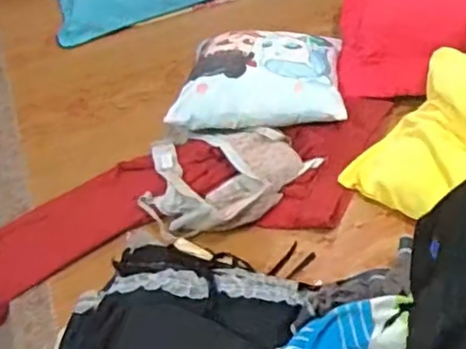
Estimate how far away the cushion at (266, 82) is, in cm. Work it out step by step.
Edge pixels: (163, 121), (346, 108)
Actual size ≈ 33.4 cm
Size in the image = √((346 - 163)² + (121 - 108)²) = 183 px
Focal length ≈ 620 px
Depth = focal length × actual size / size in the image = 620 × 33.4 / 183 = 113.2 cm
